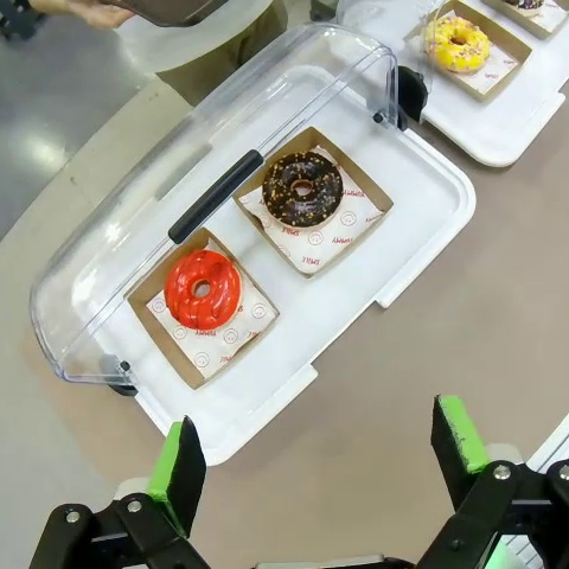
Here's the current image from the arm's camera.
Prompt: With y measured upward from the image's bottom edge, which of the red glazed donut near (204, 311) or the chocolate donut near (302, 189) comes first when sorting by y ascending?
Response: the red glazed donut

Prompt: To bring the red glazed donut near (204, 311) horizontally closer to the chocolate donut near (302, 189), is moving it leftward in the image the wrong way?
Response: yes

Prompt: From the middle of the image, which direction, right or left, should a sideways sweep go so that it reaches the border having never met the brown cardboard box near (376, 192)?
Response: left

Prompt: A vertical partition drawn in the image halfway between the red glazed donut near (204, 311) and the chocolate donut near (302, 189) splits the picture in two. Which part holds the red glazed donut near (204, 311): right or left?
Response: left

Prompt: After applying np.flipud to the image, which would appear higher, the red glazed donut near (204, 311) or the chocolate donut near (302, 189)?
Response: the red glazed donut

